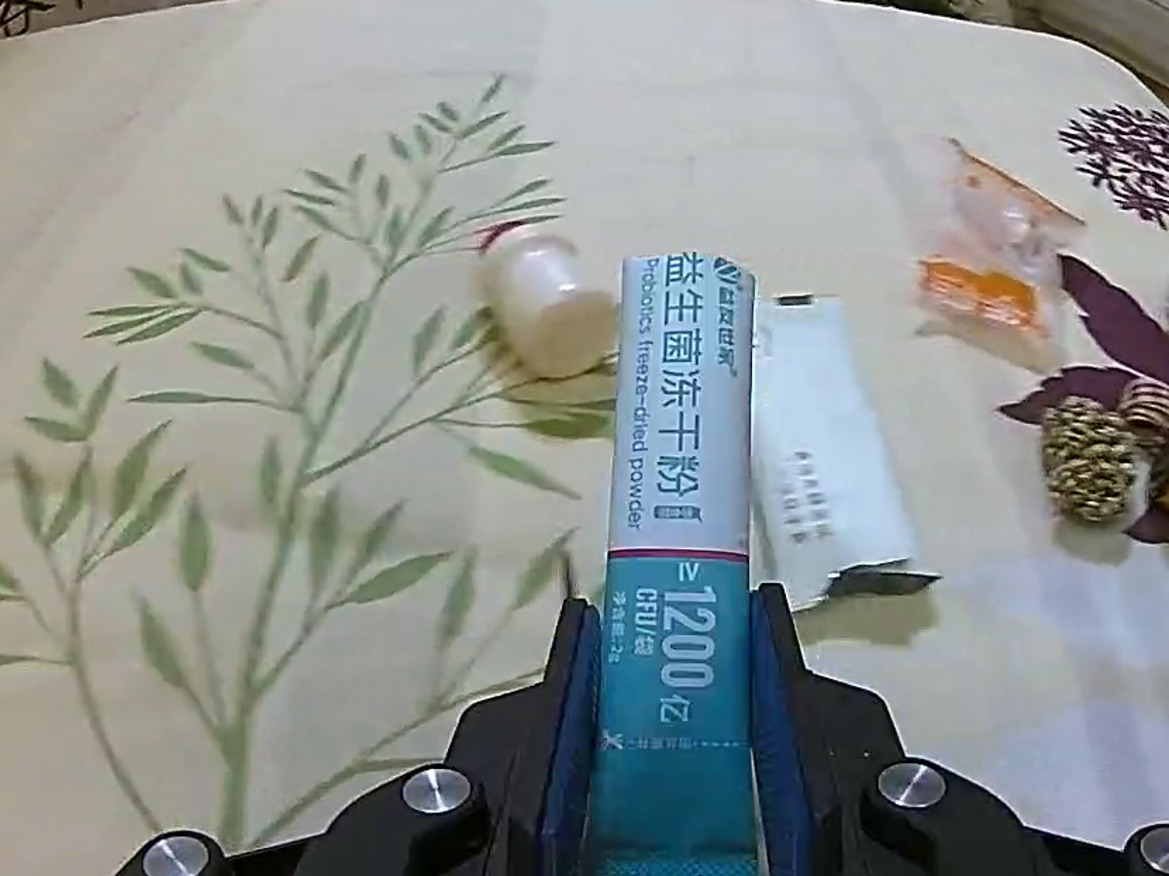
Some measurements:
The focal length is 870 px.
What's the minimum gripper opening that fits around the small white bottle? Give it in inches.
Answer: I'd put it at 1 inch.
What depth does the camera see the white flat packet at? Give it in inches.
Answer: About 7 inches from the camera.
What's the spatial distance between the small white bottle located at (538, 302) and the white flat packet located at (821, 471)? Give it in inches.
Answer: Estimated: 3 inches.
